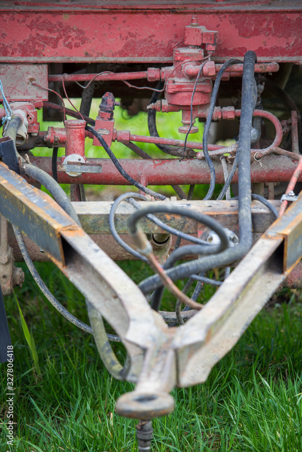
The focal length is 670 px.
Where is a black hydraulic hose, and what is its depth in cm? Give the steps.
Pixel: (243, 191)
Endpoints: (200, 271), (254, 54)
Size in the image = √((254 - 200)² + (271 - 54)²) = 224 px
True size ≈ 60.7 cm
Depth = focal length · true size / size in the image = 670 · 60.7 / 224 = 181.6 cm
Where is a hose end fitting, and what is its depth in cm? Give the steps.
Pixel: (141, 242)
Endpoints: (136, 229), (148, 255)
Size in the image = √((148 - 136)² + (255 - 229)²) = 29 px
True size ≈ 6.4 cm
Depth = focal length · true size / size in the image = 670 · 6.4 / 29 = 147.9 cm
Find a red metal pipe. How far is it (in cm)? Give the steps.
Pixel: (195, 145)
Endpoints: (112, 139), (280, 129)
Size in the image = √((280 - 112)² + (139 - 129)²) = 168 px
True size ≈ 61.5 cm
Depth = focal length · true size / size in the image = 670 · 61.5 / 168 = 245.3 cm
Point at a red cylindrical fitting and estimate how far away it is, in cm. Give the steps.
Pixel: (75, 137)
Endpoints: (74, 119), (75, 153)
Size in the image = √((75 - 74)² + (153 - 119)²) = 34 px
True size ≈ 11.4 cm
Depth = focal length · true size / size in the image = 670 · 11.4 / 34 = 224.6 cm
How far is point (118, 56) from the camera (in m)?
2.400
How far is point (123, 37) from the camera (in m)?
2.383
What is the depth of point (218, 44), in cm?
239.4
